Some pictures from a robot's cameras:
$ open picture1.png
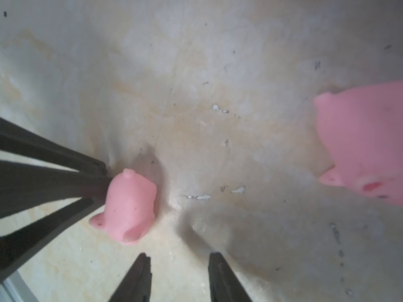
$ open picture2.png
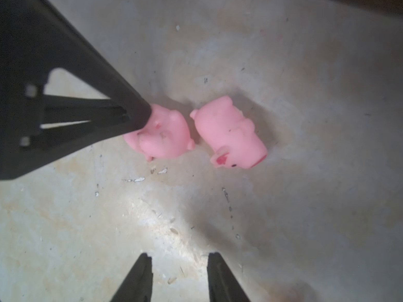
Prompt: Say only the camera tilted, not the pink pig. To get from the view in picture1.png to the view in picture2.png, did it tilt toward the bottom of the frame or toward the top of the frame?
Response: toward the bottom of the frame

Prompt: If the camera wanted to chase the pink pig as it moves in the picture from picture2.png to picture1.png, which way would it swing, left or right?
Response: left

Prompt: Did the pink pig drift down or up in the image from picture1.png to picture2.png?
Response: up

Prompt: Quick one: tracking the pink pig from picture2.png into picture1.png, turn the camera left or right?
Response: left

